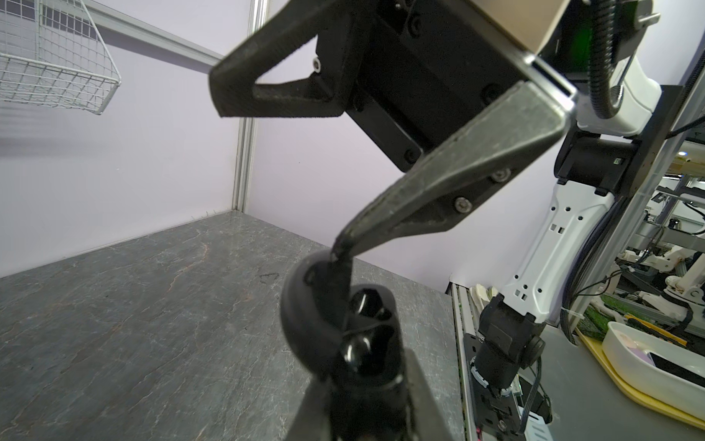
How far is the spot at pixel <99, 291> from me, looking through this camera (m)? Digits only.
0.427

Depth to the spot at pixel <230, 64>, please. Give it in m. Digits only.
0.081

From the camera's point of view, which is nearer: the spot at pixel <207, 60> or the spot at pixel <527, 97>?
spot at pixel <527, 97>

